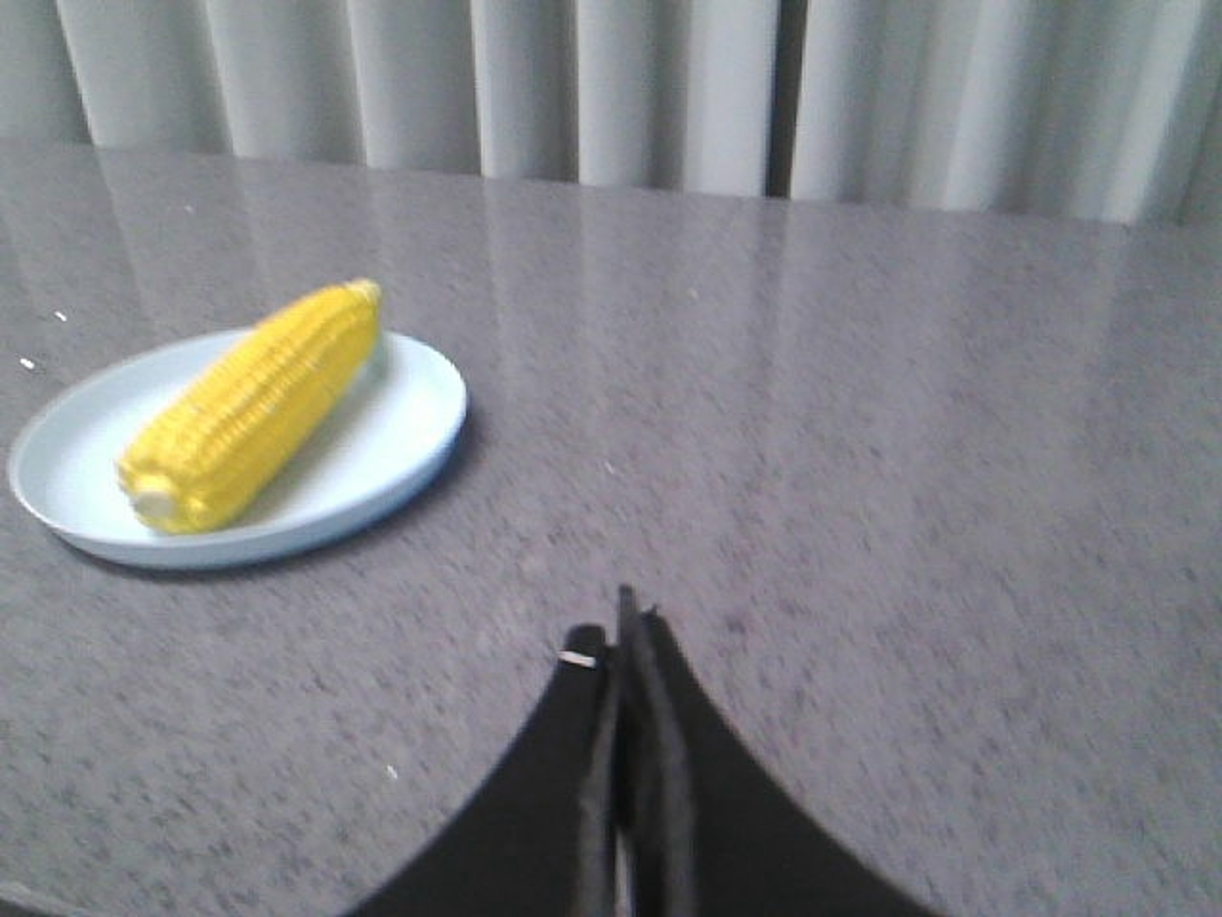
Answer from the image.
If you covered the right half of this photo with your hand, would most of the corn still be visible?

yes

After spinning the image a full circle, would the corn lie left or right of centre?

left

